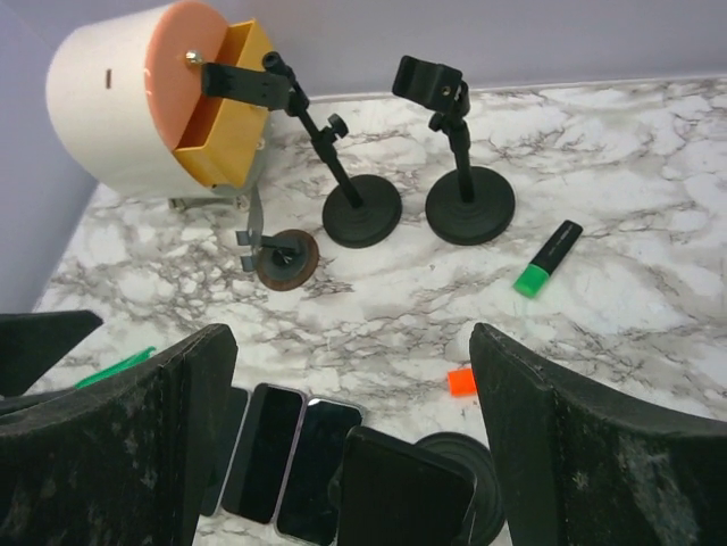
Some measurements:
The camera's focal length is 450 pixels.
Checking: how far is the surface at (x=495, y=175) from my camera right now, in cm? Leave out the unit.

56.4

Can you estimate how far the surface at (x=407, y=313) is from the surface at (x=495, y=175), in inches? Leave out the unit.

8.2

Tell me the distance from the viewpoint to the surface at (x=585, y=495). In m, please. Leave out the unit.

0.070

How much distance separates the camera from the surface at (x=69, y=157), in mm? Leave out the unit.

821

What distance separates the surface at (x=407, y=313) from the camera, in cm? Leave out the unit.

54.0

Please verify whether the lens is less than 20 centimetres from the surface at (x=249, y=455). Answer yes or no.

no

